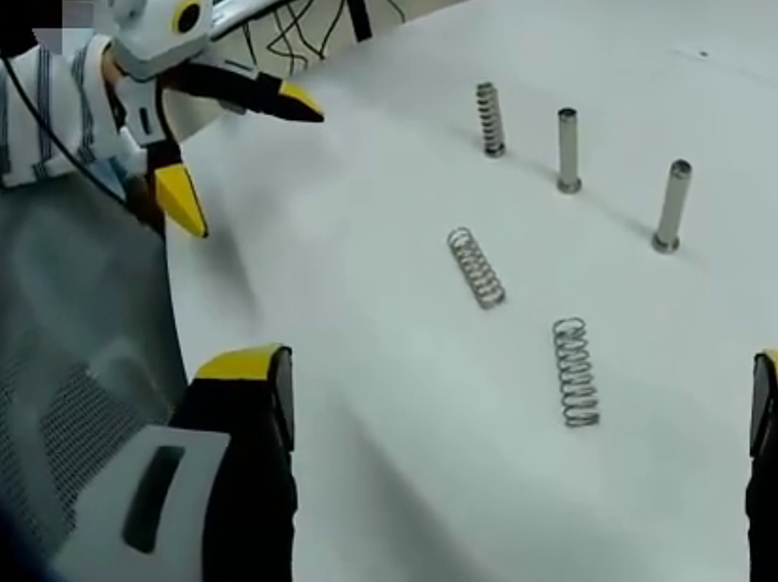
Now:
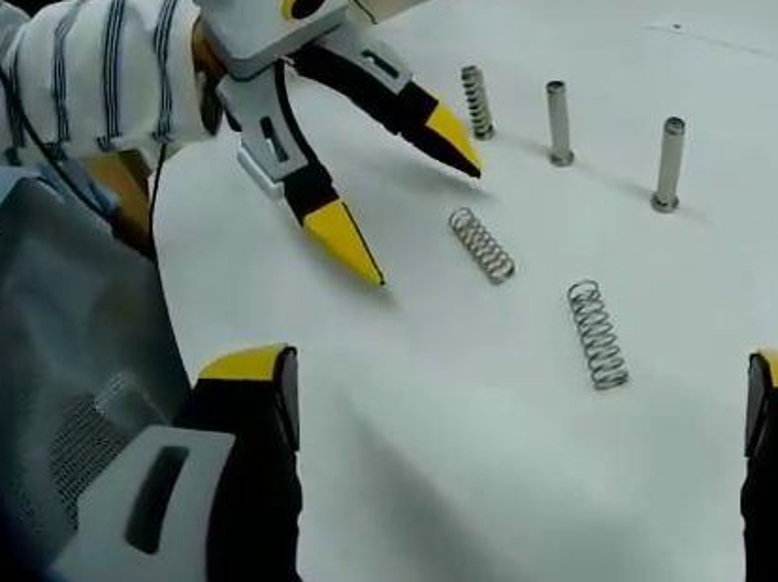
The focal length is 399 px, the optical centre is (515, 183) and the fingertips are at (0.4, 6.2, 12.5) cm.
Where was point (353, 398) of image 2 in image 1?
[348, 398]
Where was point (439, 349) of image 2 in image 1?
[426, 366]
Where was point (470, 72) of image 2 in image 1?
[485, 89]
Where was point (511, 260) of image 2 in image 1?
[502, 287]
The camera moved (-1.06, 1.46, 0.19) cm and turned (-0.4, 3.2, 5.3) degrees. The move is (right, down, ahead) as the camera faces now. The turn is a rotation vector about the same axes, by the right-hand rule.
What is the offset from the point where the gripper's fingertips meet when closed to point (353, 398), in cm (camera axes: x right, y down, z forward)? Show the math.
Match in image 1: (348, 398)
Lens distortion: too large to triangulate
Depth by eye ~ 16.1 cm
Right of the camera ~ -7.8 cm
Down from the camera ~ 10.4 cm
Offset = (right, down, depth) - fingertips = (-7.8, 10.4, 16.1) - (0.4, 6.2, 12.5) = (-8.2, 4.2, 3.6) cm
Between the fingers? no
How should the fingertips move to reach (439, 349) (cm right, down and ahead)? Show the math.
Match in image 1: (426, 366)
Lens distortion: too large to triangulate
Depth by eye ~ 17.9 cm
Right of the camera ~ -3.6 cm
Down from the camera ~ 8.0 cm
Offset = (right, down, depth) - fingertips = (-3.6, 8.0, 17.9) - (0.4, 6.2, 12.5) = (-4.0, 1.8, 5.4) cm
Between the fingers? no
